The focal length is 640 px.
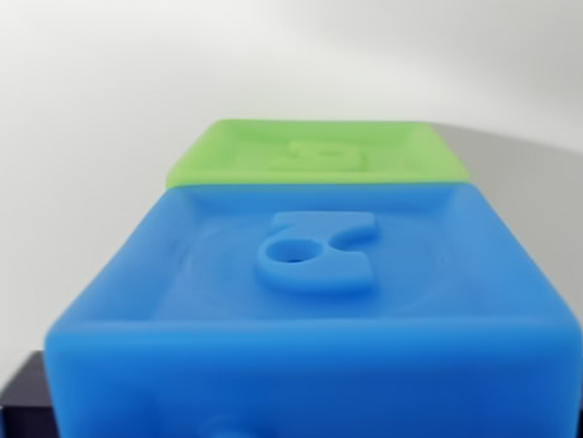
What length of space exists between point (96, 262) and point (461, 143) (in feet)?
0.320

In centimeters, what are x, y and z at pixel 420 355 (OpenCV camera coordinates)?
(1.4, 1.4, 6.8)

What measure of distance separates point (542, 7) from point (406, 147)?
47 millimetres

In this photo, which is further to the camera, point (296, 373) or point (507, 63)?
point (507, 63)

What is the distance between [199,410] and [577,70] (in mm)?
123

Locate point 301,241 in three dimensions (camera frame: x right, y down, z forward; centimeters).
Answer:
(0.1, 0.3, 9.0)

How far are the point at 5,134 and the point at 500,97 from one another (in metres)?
0.120

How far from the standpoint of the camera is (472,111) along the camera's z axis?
0.501 ft

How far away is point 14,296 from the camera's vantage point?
0.577ft

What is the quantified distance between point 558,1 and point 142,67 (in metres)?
0.098

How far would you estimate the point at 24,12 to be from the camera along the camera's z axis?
0.153 metres

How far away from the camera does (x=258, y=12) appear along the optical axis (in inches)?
5.87

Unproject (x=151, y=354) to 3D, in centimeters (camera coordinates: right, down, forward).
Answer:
(-1.4, 1.4, 6.8)

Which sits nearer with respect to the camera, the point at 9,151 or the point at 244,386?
the point at 244,386

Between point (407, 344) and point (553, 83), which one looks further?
point (553, 83)

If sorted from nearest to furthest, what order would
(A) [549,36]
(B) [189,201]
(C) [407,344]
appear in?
(C) [407,344] < (B) [189,201] < (A) [549,36]

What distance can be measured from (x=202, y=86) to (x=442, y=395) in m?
0.107

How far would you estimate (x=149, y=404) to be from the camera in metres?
0.070

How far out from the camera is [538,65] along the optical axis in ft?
0.487

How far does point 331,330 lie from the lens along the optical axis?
0.068m

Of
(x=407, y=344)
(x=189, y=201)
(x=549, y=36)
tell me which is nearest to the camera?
(x=407, y=344)

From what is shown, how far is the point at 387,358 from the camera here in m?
0.068

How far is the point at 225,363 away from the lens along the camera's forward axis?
0.223 ft
